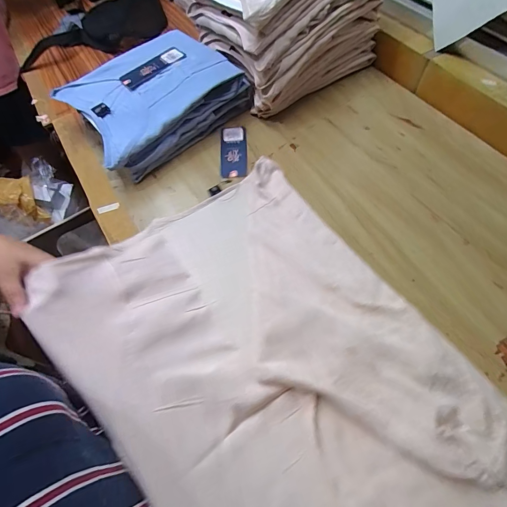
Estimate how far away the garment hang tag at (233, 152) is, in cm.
57.8
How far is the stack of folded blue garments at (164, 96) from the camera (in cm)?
59.5
